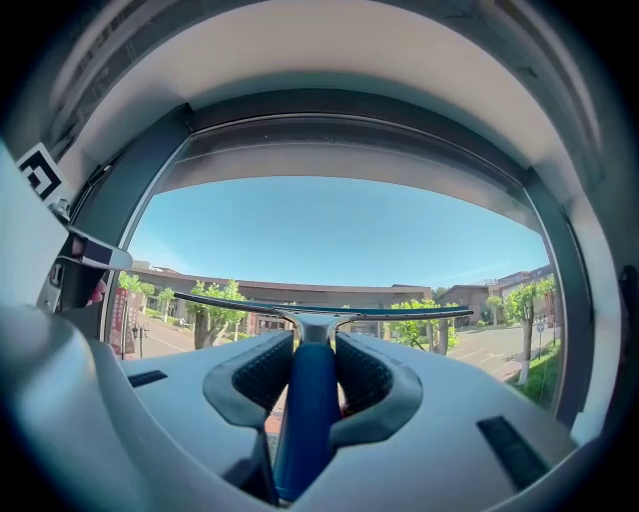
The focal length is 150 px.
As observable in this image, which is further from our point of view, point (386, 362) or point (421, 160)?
point (421, 160)

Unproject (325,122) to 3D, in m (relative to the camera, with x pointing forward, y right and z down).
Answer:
(0.391, 0.025, -0.448)

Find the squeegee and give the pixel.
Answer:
[308,421]

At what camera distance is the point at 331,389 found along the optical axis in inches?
2.57

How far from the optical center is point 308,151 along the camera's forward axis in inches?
20.33

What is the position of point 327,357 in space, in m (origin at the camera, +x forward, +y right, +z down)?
(0.088, 0.006, 0.064)

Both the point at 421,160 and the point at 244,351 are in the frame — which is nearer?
the point at 244,351

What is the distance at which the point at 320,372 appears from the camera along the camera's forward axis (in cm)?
7.6

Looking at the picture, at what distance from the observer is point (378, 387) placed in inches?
2.18

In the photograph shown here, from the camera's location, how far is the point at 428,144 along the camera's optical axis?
1.337ft

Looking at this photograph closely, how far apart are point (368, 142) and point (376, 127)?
8.0 cm

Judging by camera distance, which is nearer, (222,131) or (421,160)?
(222,131)

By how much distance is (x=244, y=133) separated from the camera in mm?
421

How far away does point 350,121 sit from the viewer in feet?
1.248

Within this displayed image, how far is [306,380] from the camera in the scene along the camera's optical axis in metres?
0.070

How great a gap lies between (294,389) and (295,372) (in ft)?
0.038
